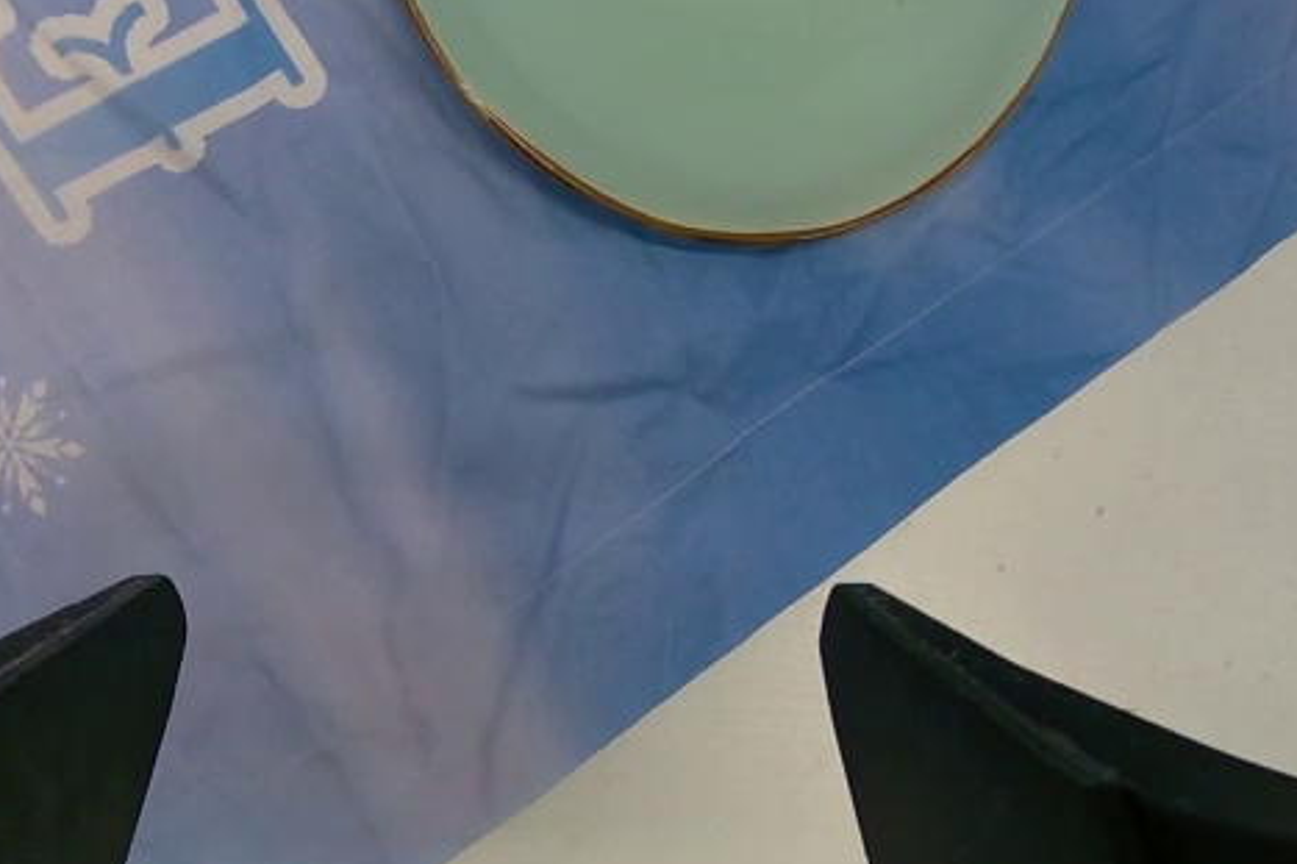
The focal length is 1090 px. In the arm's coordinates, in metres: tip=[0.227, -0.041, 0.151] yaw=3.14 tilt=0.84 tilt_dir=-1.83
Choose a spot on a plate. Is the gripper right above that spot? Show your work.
Plate: pixel (748, 15)
Spot straight below the gripper: (375, 506)
Gap right in the picture ≈ 0.098 m
Gap up in the picture ≈ 0.129 m
Picture right, in the arm's axes = (cos(yaw), sin(yaw)) = (cos(3.14), sin(3.14)) = (-1.000, 0.002)
Picture up, in the arm's axes = (-sin(yaw), cos(yaw)) = (-0.002, -1.000)
Move = gap right · picture right + gap up · picture up = 0.098 · (-1.000, 0.002) + 0.129 · (-0.002, -1.000) = (-0.098, -0.129) m
Target = tip + move = (0.227, -0.041) + (-0.098, -0.129) = (0.129, -0.170) m
Length of the move = √((-0.098)² + (-0.129)²) = 0.162 m
Lined up (within 0.02 m)? 0.162 ≥ 0.02, so no
